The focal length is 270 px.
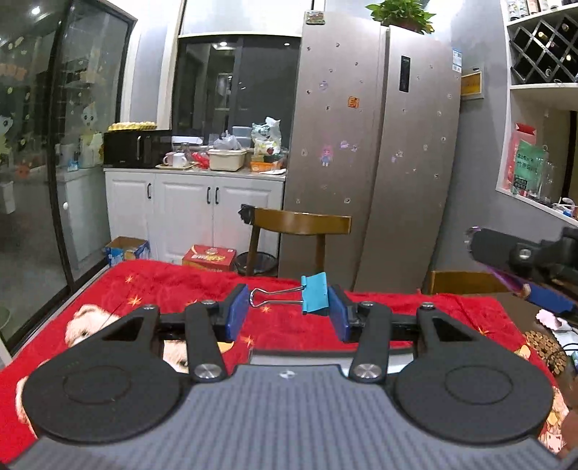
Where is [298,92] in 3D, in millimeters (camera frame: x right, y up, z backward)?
(44, 684, -1182)

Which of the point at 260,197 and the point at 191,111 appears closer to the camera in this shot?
the point at 260,197

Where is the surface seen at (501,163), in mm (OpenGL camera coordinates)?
(1033, 339, -979)

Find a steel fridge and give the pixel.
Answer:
[376, 152]

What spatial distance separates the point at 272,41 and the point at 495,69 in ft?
5.39

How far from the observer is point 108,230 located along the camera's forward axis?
1970mm

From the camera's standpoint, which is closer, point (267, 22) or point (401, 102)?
point (401, 102)

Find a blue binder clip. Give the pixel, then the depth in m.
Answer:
[314, 297], 0.155 m

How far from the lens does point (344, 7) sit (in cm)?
156.6

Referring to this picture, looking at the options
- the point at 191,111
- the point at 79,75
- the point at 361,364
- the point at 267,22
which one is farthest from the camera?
the point at 191,111

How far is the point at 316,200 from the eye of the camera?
4.533 ft

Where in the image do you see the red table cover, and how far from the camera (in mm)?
(180,286), 532 mm

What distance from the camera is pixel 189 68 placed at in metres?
1.85

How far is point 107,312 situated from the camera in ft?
1.34

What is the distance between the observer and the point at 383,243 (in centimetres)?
146.2

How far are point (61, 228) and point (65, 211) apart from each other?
0.14 meters

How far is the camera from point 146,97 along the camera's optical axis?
6.051 feet

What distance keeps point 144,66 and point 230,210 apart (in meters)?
1.52

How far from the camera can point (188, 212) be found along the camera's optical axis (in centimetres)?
177.7

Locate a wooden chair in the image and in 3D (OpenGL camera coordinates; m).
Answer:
(300, 226), at (0.046, 0.035, -1.107)

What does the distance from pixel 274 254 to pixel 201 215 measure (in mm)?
560
